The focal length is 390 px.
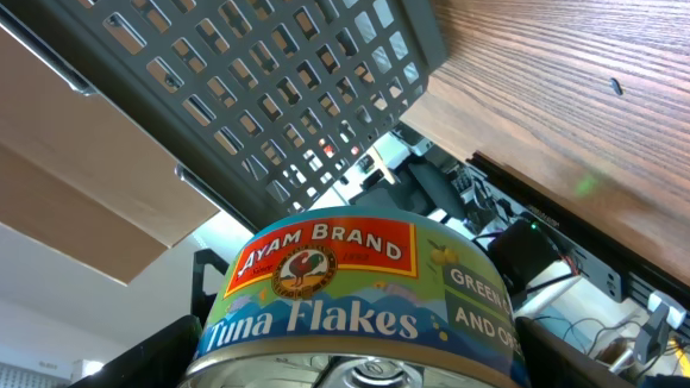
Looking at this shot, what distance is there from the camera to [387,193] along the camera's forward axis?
2574 mm

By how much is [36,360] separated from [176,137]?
93.97 inches

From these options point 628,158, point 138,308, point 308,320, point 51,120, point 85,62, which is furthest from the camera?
point 138,308

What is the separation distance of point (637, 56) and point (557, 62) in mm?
64

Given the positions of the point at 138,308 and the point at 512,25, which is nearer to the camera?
the point at 512,25

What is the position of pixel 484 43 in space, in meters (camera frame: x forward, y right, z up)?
(0.337, 0.124, 0.133)

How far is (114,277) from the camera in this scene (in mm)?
900

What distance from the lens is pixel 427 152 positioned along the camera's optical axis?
94.01 inches

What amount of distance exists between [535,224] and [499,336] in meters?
0.407

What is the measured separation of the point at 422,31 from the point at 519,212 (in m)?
0.246

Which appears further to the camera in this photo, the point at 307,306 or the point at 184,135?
the point at 184,135

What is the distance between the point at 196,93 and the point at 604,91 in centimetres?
29.5

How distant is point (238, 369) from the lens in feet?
0.236

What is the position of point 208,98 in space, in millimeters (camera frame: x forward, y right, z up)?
(309, -108, 76)

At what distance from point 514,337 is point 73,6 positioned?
0.996 feet

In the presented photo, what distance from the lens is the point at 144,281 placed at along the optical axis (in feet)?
7.805

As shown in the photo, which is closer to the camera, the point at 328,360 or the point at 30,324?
the point at 328,360

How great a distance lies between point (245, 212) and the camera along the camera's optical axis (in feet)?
1.198

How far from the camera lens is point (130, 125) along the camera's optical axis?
0.756 meters

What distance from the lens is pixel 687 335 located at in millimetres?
336

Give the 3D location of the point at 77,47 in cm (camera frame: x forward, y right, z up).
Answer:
(25.2, -17.3, 9.5)

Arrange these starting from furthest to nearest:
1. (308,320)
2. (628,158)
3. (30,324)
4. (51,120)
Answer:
(30,324) > (51,120) > (628,158) > (308,320)

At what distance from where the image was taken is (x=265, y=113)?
1.108 feet
